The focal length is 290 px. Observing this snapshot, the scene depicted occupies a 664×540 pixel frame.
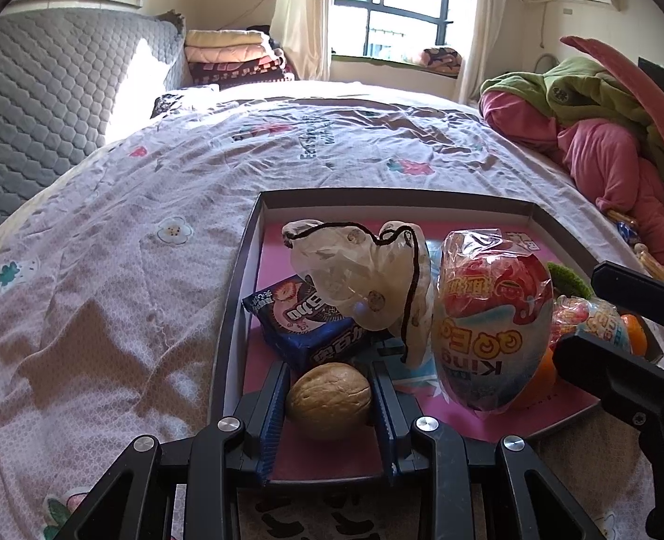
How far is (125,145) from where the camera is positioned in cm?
45.4

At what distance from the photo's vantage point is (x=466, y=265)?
0.336 feet

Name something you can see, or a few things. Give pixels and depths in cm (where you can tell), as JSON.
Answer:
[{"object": "walnut", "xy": [328, 395], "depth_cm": 9.4}, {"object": "blue biscuit pack", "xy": [303, 324], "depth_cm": 13.5}, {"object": "dark-rimmed tray", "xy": [236, 301], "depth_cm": 15.5}, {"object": "black cord", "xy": [410, 285]}, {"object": "lettered brown mat", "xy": [335, 536], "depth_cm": 7.7}]

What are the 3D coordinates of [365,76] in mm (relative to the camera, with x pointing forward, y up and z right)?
(2287, 1830, 308)

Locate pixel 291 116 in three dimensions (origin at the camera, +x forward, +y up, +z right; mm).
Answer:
(563, 334, -86)

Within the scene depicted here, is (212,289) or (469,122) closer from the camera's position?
(212,289)

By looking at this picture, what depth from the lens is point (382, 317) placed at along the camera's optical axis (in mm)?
117

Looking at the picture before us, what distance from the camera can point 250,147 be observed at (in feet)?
1.322

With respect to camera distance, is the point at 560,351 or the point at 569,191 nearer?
the point at 560,351

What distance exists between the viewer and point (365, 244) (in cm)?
12.4

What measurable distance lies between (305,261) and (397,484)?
98mm

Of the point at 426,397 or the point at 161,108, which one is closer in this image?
the point at 426,397

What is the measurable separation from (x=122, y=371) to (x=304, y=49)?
261.8cm

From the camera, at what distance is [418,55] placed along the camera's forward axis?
2195 millimetres

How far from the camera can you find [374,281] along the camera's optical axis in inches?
4.55

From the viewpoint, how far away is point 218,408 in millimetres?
101

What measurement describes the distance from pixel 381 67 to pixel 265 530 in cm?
301.1

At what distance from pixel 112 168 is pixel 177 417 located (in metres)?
0.462
